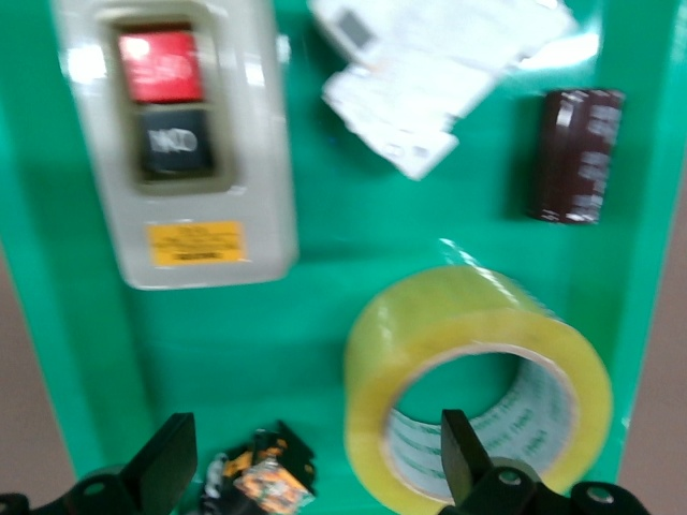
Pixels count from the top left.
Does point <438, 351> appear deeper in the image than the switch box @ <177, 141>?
yes
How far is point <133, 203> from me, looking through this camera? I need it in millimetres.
131 mm
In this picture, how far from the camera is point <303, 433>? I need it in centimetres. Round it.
23 cm
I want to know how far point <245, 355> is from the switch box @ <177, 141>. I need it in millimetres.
119 mm
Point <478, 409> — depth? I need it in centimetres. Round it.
23 cm
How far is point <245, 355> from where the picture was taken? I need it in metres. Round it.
0.21 m
